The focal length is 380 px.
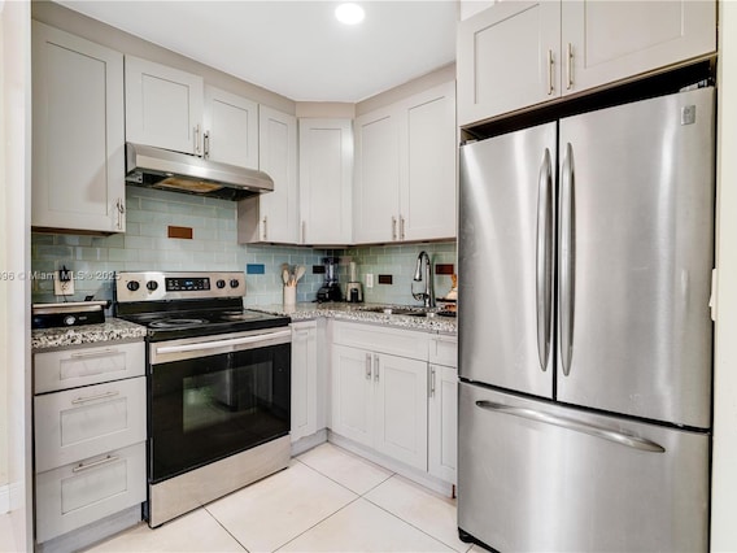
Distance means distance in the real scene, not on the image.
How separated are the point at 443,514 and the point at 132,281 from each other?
209cm

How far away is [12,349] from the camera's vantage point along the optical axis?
1.71 meters

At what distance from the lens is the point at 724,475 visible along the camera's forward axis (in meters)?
0.58

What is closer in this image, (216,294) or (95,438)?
(95,438)

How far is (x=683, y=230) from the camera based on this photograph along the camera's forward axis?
1159 millimetres

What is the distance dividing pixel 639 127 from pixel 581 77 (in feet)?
1.08

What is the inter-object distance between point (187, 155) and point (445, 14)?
159 centimetres

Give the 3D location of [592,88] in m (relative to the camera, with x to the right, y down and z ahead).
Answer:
(0.82, -0.69, 1.40)

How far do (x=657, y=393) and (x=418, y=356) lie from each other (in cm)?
109

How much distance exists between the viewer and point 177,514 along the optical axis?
185 cm

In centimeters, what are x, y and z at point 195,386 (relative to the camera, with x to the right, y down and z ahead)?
(-85, 54, 190)

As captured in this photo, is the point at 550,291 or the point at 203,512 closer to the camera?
the point at 550,291

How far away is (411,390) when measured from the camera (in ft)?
6.96

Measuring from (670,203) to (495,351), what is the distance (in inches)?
30.6

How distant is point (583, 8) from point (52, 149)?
7.66 feet

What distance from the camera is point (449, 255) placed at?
266 cm

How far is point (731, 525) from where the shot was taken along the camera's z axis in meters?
0.56

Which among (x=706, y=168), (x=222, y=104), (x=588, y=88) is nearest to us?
(x=706, y=168)

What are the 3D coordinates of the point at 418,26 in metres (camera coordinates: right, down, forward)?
(0.26, -1.29, 1.98)

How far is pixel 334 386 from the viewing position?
256 centimetres

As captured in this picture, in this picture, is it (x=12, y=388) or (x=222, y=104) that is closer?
(x=12, y=388)

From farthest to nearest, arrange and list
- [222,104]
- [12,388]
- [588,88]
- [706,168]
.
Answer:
[222,104] > [12,388] > [588,88] > [706,168]

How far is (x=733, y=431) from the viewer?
1.90 ft
